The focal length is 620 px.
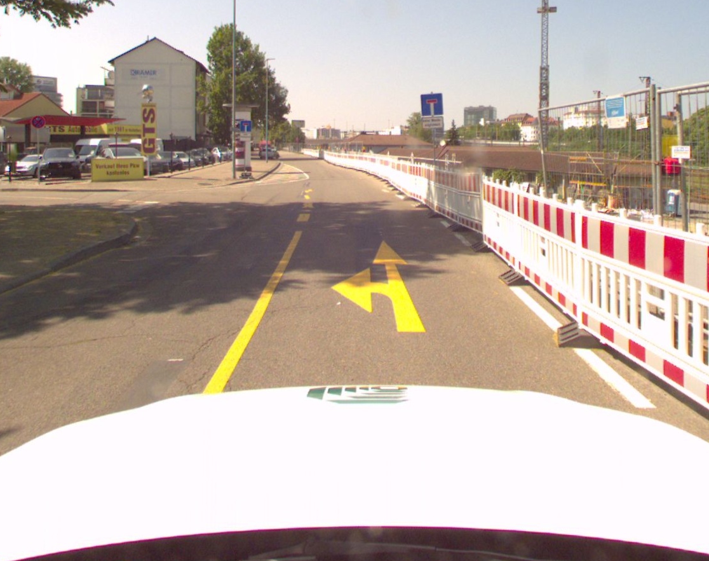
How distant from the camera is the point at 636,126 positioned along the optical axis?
5204mm

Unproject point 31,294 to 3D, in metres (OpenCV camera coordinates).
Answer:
(-3.73, 0.13, 7.25)

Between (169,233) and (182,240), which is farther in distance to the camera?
(169,233)

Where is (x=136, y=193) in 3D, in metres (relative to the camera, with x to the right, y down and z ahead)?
(-8.37, -3.29, 23.45)

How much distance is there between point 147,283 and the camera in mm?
7634

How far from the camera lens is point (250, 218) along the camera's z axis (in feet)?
46.1

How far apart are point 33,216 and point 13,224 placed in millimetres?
1343

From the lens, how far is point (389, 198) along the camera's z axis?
18464 millimetres

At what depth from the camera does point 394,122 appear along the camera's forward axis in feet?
53.7

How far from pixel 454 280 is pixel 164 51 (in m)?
76.5

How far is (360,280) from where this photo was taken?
748 cm

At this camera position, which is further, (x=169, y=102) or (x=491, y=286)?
(x=169, y=102)

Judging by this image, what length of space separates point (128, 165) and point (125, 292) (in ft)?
79.5

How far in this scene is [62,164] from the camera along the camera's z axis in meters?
30.2

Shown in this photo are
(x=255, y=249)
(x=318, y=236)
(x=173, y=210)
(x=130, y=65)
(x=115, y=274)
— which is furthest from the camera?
(x=130, y=65)

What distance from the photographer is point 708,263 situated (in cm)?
345

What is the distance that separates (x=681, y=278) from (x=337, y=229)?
840 centimetres

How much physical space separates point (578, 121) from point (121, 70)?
3067 inches

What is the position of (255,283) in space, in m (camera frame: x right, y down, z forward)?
(-1.18, 0.01, 7.45)

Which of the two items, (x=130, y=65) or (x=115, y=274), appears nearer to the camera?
(x=115, y=274)

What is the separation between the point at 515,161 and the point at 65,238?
7011 cm

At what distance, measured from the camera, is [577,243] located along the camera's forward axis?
15.8ft

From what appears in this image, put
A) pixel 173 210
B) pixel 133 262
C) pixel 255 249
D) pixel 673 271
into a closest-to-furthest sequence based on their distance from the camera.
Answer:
1. pixel 673 271
2. pixel 133 262
3. pixel 255 249
4. pixel 173 210
